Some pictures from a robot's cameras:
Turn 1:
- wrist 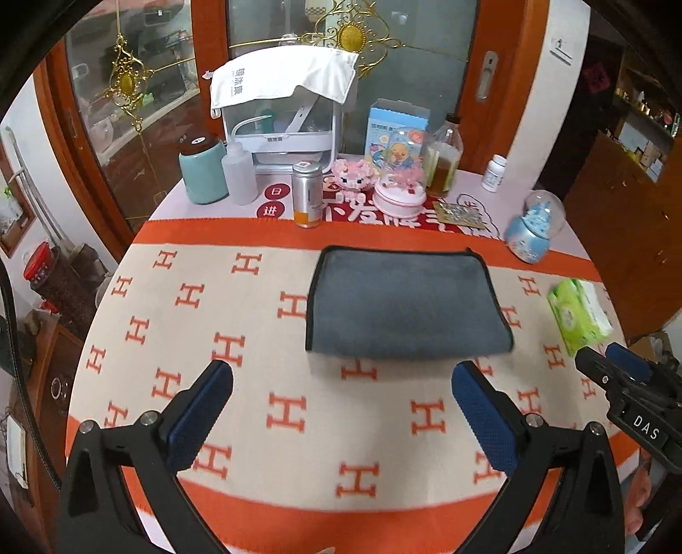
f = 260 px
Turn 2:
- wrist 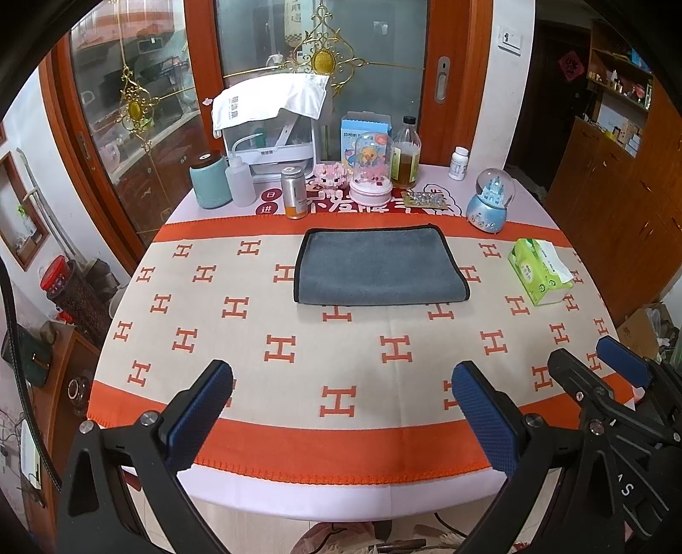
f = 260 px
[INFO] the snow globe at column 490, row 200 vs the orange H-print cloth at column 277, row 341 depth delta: 4.6 inches
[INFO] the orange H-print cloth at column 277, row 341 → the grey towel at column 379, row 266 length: 8.6 inches
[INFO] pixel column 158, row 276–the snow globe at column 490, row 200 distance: 30.2 inches
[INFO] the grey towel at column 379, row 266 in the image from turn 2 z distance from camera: 18.2 inches
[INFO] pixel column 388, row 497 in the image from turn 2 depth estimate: 9.8 inches
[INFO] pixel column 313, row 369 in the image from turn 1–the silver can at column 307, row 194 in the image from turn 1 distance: 10.7 inches
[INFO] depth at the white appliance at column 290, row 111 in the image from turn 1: 17.3 inches
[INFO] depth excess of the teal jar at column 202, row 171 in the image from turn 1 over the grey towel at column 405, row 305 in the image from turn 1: 2.9 inches
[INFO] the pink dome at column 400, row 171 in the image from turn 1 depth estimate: 18.1 inches
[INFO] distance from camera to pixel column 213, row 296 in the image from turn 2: 17.5 inches
